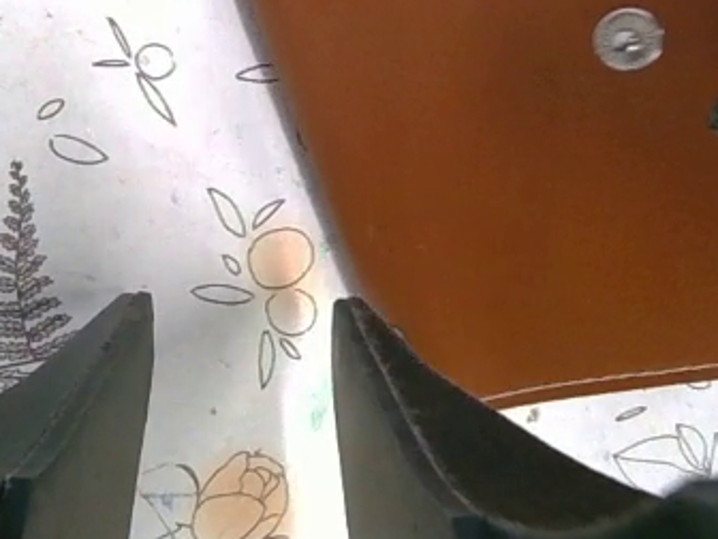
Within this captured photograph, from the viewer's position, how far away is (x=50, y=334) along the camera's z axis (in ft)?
0.491

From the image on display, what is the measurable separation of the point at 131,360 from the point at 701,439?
139 millimetres

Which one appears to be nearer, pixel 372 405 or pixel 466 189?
pixel 372 405

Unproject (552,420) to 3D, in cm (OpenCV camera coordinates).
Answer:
(3.8, 3.0, 19.2)

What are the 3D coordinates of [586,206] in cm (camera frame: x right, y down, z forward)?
(3.3, -1.0, 14.0)

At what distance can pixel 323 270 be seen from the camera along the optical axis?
170 millimetres

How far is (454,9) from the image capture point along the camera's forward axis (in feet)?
0.456

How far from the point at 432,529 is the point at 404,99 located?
0.282 ft

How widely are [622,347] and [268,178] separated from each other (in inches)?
2.59

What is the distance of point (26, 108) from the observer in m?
0.146

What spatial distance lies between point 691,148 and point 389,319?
0.182 feet

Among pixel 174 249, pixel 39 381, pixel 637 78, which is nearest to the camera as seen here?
pixel 39 381

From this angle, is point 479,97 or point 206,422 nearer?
point 479,97

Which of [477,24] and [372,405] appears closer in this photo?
[372,405]

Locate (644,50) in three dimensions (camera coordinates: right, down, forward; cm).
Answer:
(4.0, -3.1, 13.2)

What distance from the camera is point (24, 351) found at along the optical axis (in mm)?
148

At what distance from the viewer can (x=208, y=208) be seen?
0.528 ft

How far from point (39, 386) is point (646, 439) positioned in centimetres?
14.3

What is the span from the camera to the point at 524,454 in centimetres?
8.7

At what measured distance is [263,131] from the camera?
165 millimetres

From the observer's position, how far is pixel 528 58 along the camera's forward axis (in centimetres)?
13.8

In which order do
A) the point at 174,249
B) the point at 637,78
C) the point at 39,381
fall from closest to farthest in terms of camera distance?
the point at 39,381 → the point at 637,78 → the point at 174,249

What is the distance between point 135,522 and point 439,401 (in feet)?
0.256
